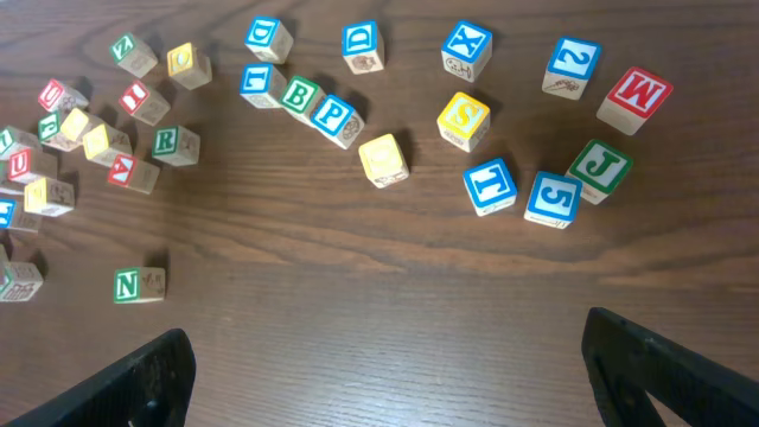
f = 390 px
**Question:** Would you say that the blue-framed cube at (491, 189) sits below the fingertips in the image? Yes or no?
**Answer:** no

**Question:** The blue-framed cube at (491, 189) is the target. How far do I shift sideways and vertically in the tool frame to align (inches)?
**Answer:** right 3.2 in / down 1.1 in

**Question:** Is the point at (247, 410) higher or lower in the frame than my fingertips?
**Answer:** lower

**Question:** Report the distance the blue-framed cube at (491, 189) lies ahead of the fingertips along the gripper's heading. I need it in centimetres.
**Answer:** 18.4 cm

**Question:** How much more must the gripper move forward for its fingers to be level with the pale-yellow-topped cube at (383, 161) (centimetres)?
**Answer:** 21.9 cm

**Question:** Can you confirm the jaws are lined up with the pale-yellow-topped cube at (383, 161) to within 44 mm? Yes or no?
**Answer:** yes

